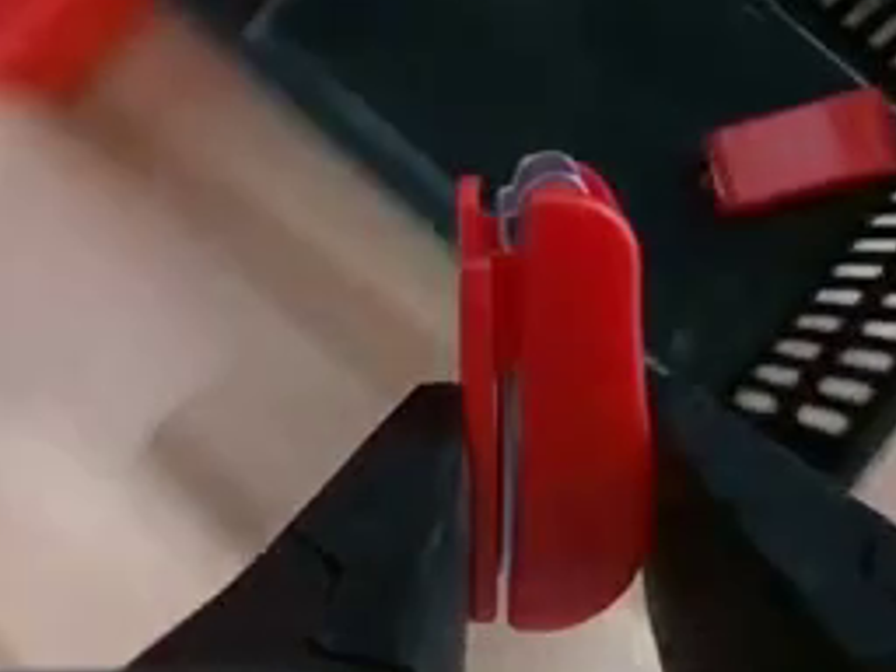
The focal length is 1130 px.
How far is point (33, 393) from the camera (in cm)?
23.2
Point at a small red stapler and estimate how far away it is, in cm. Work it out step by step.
Pixel: (547, 390)
Endpoints: (464, 395), (645, 387)
Span in pixels = √((645 − 464)² + (395 − 387)²) = 181 px
Actual span ≈ 1.6 cm
Distance = focal length × actual span ÷ span in pixels = 1130 × 1.6 ÷ 181 = 10.0 cm
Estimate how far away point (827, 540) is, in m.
0.071
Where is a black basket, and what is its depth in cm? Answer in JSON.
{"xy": [719, 19], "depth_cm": 24.8}
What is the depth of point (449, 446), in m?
0.088
